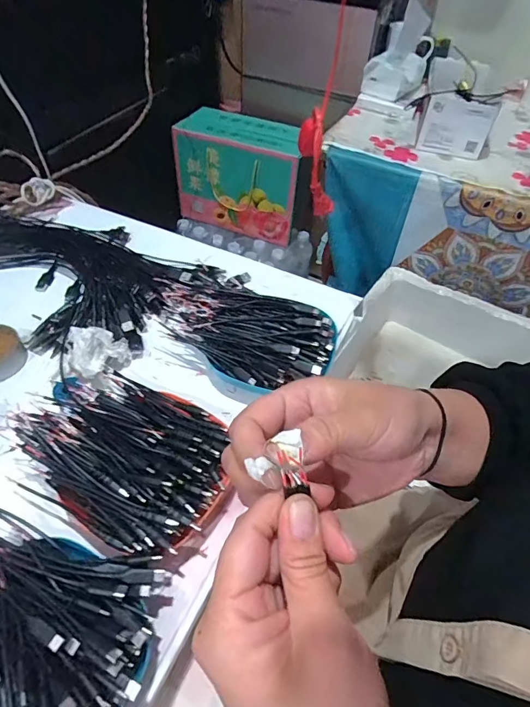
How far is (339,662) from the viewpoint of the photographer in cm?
15.4

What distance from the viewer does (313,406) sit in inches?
9.19

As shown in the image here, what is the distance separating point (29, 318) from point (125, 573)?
0.354m

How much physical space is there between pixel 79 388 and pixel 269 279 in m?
0.290

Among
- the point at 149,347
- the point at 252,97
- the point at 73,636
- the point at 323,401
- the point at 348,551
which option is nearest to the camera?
the point at 348,551

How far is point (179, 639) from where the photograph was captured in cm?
31.0

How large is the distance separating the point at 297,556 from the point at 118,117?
33.11 inches

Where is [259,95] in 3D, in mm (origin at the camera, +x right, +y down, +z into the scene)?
(-15, -653, 1052)

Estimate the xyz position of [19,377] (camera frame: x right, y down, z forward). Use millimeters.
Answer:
(-273, 26, 461)

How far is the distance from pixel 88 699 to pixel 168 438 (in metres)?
0.173

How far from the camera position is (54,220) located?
2.058 feet

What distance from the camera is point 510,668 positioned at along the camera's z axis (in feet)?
0.563

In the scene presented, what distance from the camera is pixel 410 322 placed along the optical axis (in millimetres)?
931

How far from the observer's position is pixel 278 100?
40.93 inches

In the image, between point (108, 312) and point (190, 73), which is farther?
point (190, 73)

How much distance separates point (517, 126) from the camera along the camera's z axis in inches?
37.34

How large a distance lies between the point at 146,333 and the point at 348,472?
333 millimetres

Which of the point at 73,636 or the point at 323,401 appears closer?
the point at 323,401

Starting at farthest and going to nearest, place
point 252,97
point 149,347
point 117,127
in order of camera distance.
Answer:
point 252,97
point 117,127
point 149,347

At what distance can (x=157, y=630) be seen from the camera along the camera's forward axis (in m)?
0.310

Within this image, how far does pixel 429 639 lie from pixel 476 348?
74.7 centimetres

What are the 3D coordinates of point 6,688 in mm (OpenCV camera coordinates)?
(-152, 197, 244)

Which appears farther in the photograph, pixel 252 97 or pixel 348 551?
pixel 252 97
